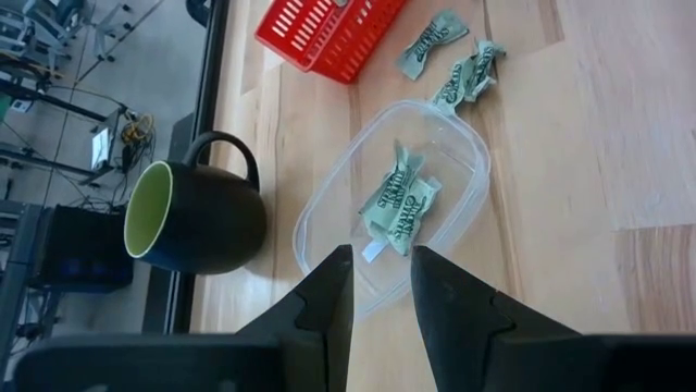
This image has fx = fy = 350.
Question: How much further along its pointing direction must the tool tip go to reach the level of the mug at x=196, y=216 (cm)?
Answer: Around 17 centimetres forward.

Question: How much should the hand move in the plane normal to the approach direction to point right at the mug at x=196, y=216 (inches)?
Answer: Go 5 inches left and 2 inches down.

